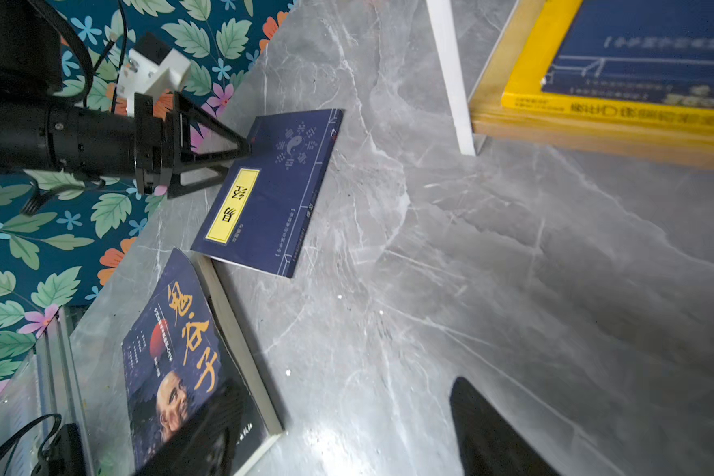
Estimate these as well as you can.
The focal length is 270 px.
> To push the navy book located at (637, 48) toward the yellow book located at (523, 95), should I put my hand on the right or left side of the navy book located at (637, 48), as seen from the camera?
right
> Which appears later when sweeping across the photo from left to right, the navy book located at (637, 48) or the yellow book located at (523, 95)?
the navy book
